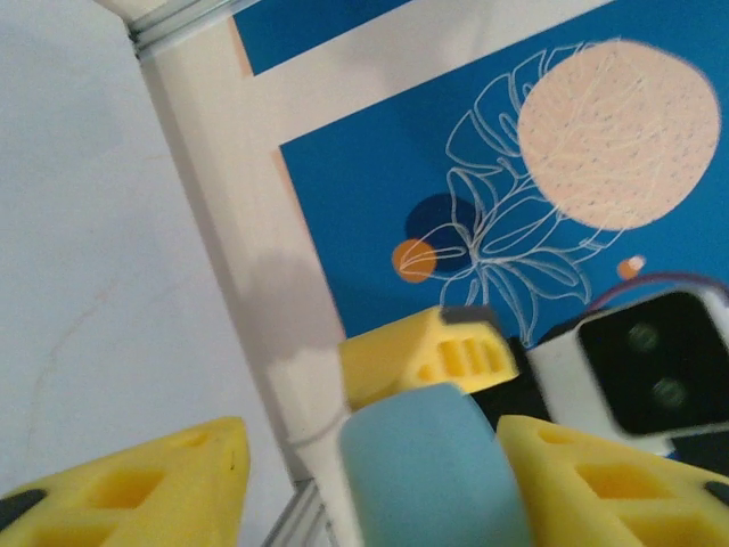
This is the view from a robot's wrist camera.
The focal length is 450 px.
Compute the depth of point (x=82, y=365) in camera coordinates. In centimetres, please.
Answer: 38 centimetres
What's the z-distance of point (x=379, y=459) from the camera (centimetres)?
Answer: 8 centimetres
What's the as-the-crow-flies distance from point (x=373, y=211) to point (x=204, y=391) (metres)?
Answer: 0.33 metres
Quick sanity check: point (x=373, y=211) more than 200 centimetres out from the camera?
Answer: no
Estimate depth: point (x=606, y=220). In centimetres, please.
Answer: 59 centimetres
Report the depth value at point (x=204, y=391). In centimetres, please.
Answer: 52 centimetres
